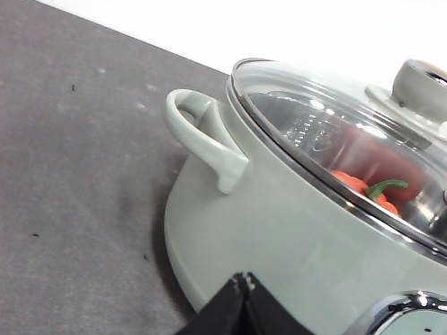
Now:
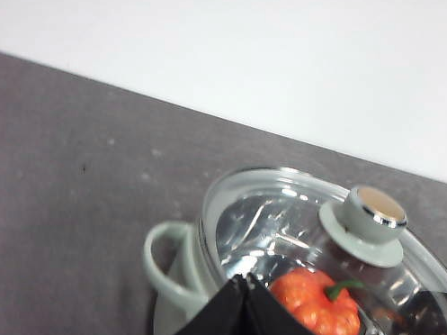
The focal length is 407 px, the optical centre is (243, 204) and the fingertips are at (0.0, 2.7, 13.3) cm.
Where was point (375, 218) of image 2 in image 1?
[440, 82]
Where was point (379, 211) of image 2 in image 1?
[443, 76]
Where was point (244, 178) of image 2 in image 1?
[270, 73]
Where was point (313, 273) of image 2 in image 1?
[349, 177]
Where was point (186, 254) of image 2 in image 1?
[215, 120]
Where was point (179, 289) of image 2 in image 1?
[213, 141]
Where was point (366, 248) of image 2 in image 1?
[424, 122]
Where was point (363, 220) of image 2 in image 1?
[426, 84]
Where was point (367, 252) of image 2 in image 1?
[427, 126]
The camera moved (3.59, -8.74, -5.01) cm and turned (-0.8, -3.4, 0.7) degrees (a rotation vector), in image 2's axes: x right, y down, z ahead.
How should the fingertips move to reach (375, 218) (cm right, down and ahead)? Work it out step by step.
In image 1: (440, 82)
Lens distortion: small
Corrected for the turn = (440, 82) rotated by (0.8, 3.4, -0.7) degrees = (470, 69)
Disparity in y = 69 − 218 = -149 px
Pixels from centre = 69 − 204 = -135 px
Depth = (focal length × move down − pixels from centre × move ahead) / disparity = (407 × (-8.74) − (-135) × (-5.01)) / (-149) = (-3557.18 − 676.35) / (-149) = -4233.53 / (-149) = 28.4 cm
Right of the camera = (x − centre x) × depth / focal length = (375 − 243) × 28.4 / 407 = 9.2 cm
Down from the camera = (y − centre y) × depth / focal length = (218 − 204) × 28.4 / 407 = 1.0 cm
From the fingertips = (right, down, depth) − fingertips = (9.2, 1.0, 28.4) − (0.0, 2.7, 13.3) = (9.2, -1.7, 15.1) cm
Would the fingertips close on that exact spot? no
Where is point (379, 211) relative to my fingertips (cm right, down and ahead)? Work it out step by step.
In image 1: (443, 76)
Lens distortion: small
Corrected for the turn = (443, 76) rotated by (0.8, 3.4, -0.7) degrees = (473, 63)
Disparity in y = 63 − 211 = -148 px
Pixels from centre = 63 − 204 = -141 px
Depth = (focal length × move down − pixels from centre × move ahead) / disparity = (407 × (-8.74) − (-141) × (-5.01)) / (-148) = (-3557.18 − 706.41) / (-148) = -4263.59 / (-148) = 28.8 cm
Right of the camera = (x − centre x) × depth / focal length = (379 − 243) × 28.8 / 407 = 9.6 cm
Down from the camera = (y − centre y) × depth / focal length = (211 − 204) × 28.8 / 407 = 0.5 cm
From the fingertips = (right, down, depth) − fingertips = (9.6, 0.5, 28.8) − (0.0, 2.7, 13.3) = (9.6, -2.2, 15.5) cm
Would the fingertips close on that exact spot? no
